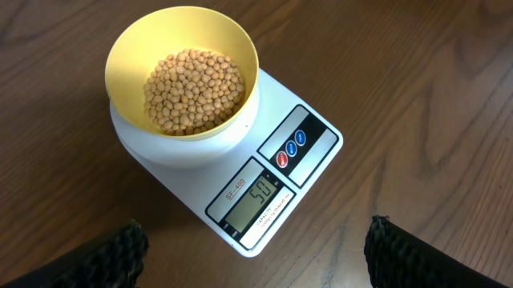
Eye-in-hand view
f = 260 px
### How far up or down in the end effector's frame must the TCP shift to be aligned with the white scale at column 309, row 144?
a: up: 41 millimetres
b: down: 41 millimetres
b

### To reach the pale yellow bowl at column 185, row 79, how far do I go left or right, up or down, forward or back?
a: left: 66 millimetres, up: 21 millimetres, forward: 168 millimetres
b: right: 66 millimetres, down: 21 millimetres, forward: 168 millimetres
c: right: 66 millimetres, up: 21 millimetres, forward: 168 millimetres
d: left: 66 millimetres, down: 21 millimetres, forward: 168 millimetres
a

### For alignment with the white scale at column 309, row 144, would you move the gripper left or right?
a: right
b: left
a

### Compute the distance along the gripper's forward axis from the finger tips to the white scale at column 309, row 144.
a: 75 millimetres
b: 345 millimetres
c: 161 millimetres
c

